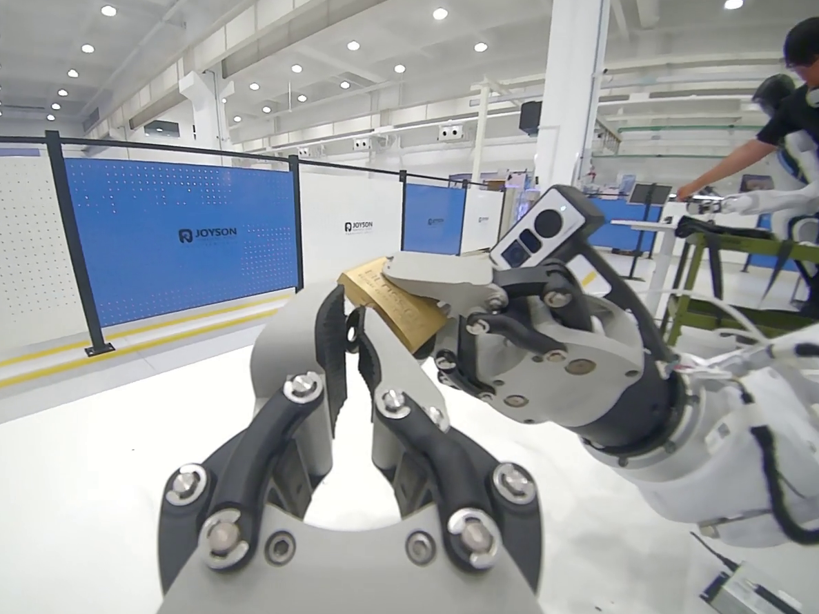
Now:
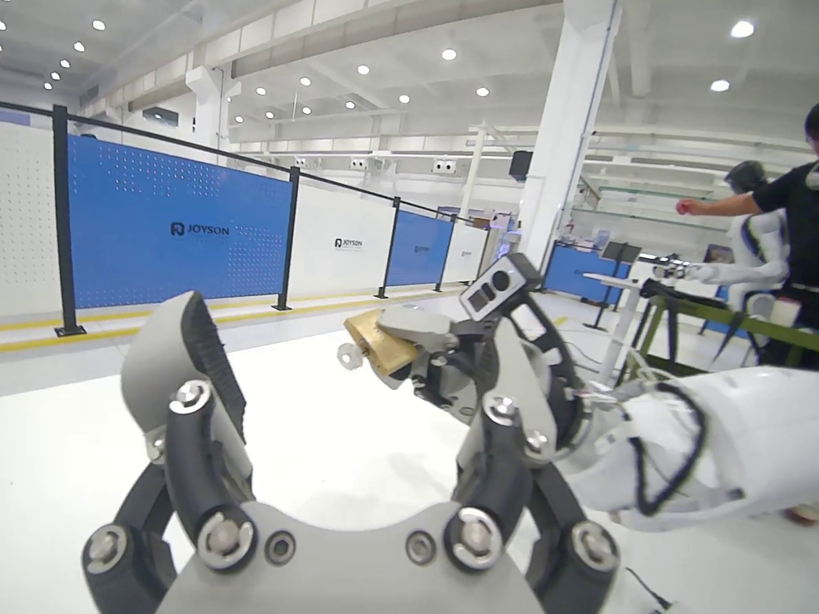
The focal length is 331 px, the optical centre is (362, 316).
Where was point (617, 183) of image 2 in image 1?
[637, 122]
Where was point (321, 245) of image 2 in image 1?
[331, 232]
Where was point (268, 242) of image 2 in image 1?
[277, 236]
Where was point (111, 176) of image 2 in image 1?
[113, 192]
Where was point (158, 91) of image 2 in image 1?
[155, 104]
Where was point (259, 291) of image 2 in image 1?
[276, 286]
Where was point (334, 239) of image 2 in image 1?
[344, 224]
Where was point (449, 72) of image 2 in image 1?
[442, 32]
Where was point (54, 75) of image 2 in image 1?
[55, 106]
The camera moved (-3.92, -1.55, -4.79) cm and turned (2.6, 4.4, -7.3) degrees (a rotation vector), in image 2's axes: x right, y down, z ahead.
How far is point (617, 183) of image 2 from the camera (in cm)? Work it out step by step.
Same point in image 1: (637, 122)
Lens distortion: too large to triangulate
Depth by eye ~ 556.9 cm
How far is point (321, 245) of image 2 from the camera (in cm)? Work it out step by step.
Same point in image 1: (331, 232)
Lens distortion: small
Corrected for the turn = (331, 232) rotated by (-2.6, -4.4, 7.3) degrees = (316, 242)
Shift in x = 316 - 321 = -5 px, too small to triangulate
Depth by eye ~ 304.3 cm
